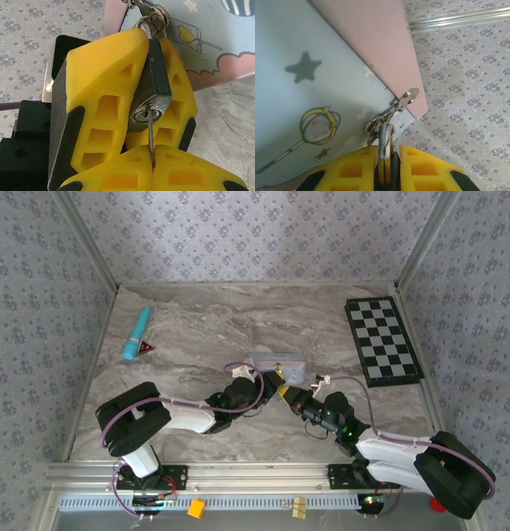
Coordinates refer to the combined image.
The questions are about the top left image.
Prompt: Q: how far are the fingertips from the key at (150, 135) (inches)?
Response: 0.5

